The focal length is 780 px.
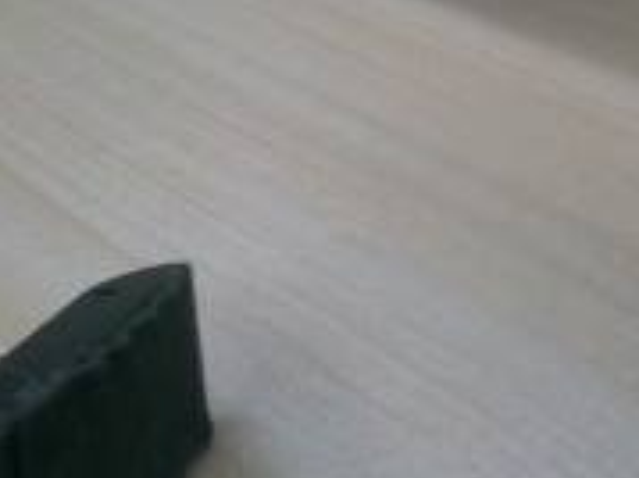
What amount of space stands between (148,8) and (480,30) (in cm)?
6.5

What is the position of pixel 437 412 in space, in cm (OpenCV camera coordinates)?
(1.6, 2.3, 10.3)

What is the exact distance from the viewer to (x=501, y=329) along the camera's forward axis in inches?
4.26

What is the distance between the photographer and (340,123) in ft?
0.45

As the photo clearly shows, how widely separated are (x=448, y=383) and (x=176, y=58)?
0.270ft

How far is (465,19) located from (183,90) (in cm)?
5.4

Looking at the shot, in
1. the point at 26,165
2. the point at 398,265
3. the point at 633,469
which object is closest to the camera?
the point at 633,469

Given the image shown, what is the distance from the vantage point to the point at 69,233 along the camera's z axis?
5.19 inches

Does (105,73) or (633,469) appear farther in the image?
(105,73)

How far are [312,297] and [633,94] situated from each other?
0.07m

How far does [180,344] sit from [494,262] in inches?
1.99

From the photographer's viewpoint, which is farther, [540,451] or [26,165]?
[26,165]

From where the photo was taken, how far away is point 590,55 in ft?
0.45

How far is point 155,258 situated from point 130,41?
0.165ft

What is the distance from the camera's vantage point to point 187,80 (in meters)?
0.15

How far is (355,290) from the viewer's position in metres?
0.12

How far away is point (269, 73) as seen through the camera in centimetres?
14.5

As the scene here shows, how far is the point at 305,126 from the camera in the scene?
137 millimetres

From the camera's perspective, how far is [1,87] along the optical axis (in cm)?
15.1

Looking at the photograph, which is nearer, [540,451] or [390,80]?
[540,451]

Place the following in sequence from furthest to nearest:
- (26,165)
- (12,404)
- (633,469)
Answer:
(26,165) → (633,469) → (12,404)

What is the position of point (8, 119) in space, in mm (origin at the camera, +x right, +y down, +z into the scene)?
(-53, -21, 146)

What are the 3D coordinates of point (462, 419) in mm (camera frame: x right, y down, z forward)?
(19, 24, 102)
